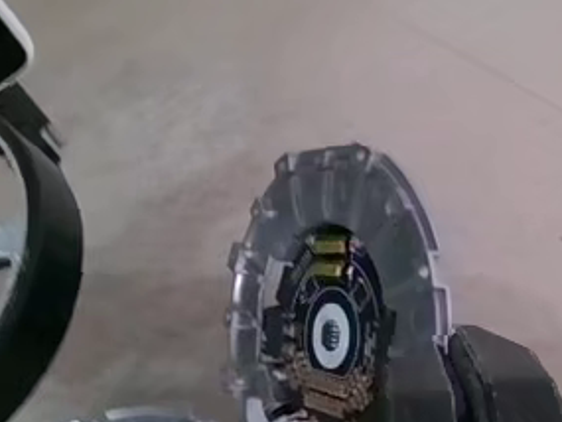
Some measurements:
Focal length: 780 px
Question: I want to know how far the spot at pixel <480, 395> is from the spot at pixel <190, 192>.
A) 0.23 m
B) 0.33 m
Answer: B) 0.33 m

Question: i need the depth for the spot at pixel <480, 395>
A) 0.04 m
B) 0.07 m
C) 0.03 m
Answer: B) 0.07 m

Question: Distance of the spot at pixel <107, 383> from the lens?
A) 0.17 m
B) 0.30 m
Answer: B) 0.30 m

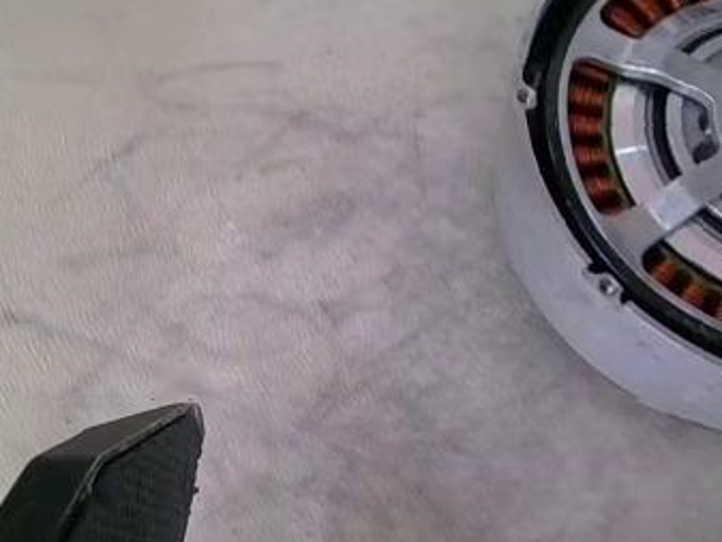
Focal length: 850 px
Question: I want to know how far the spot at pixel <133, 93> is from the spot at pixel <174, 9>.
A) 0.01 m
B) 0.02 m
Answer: B) 0.02 m

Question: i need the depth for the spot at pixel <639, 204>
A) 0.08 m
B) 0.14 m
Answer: B) 0.14 m

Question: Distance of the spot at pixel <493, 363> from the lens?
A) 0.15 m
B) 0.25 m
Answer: A) 0.15 m

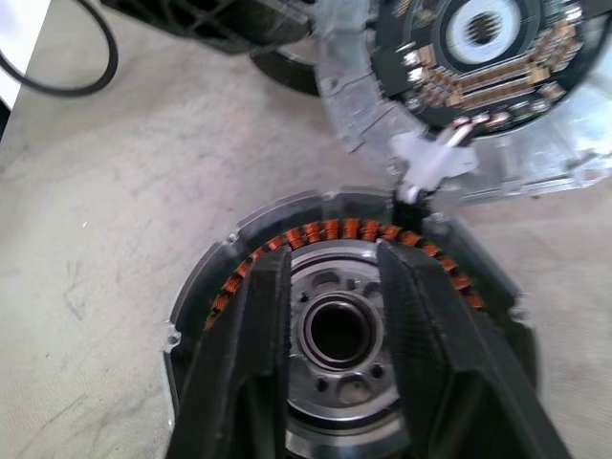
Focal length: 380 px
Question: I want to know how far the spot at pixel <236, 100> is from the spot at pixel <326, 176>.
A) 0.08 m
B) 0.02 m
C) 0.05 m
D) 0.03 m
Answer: A) 0.08 m

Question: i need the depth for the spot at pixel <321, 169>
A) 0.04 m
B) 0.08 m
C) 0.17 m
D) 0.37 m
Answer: C) 0.17 m

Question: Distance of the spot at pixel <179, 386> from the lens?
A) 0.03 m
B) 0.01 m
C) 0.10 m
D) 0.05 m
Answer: C) 0.10 m

